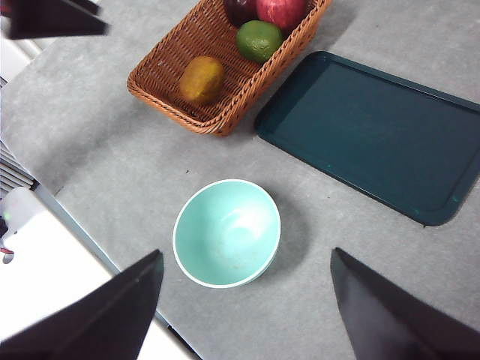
(1) My fingers vs the flat dark tray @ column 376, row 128: how far apart, left to right (cm)? Round it. Number only. Count left as positive.
Solution: -16
(2) What is the separation between the fingertips and the bowl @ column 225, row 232 (cm)? Round it. Number only.
Solution: 29
(3) If the hand keeps moving straight where it points, how far until the fingertips are level with the flat dark tray (cm)? Round it. Number only.
Solution: 31
